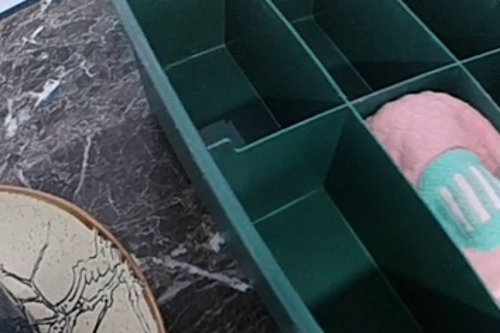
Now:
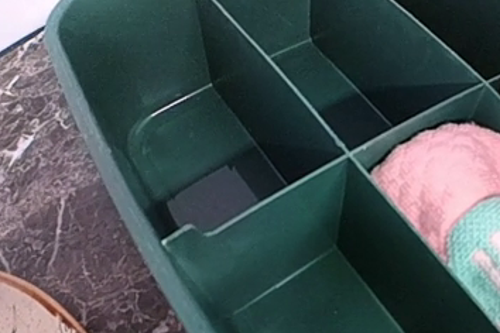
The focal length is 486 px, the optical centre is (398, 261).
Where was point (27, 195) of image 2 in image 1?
[54, 132]
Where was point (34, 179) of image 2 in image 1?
[60, 119]
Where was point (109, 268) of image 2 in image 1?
[132, 197]
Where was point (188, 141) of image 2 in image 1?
[206, 95]
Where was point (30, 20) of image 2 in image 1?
out of view
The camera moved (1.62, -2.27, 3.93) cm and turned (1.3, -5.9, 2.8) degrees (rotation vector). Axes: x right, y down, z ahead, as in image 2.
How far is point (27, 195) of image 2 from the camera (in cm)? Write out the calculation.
In image 1: (54, 132)
Lens distortion: too large to triangulate
Depth ~ 18.4 cm
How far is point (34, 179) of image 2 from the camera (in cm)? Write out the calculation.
In image 1: (60, 119)
Lens distortion: too large to triangulate
Depth ~ 18.8 cm
